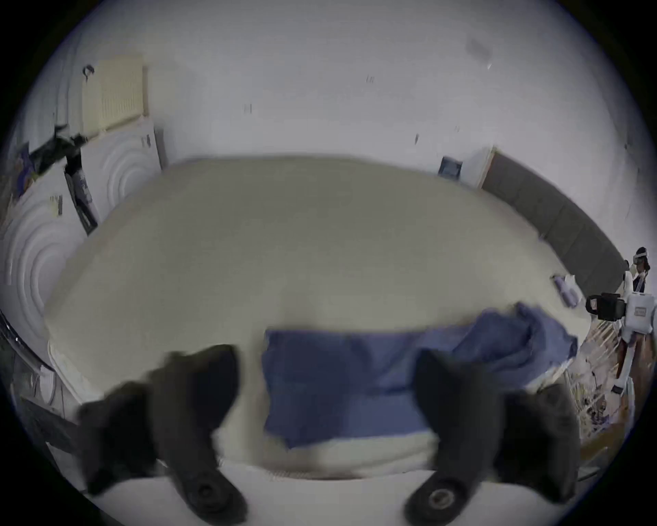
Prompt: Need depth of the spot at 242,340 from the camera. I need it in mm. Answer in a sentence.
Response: I'd estimate 235 millimeters.

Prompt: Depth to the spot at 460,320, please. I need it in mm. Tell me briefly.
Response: 294 millimeters.

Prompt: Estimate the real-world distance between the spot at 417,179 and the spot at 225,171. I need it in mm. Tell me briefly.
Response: Straight line: 918 millimeters.

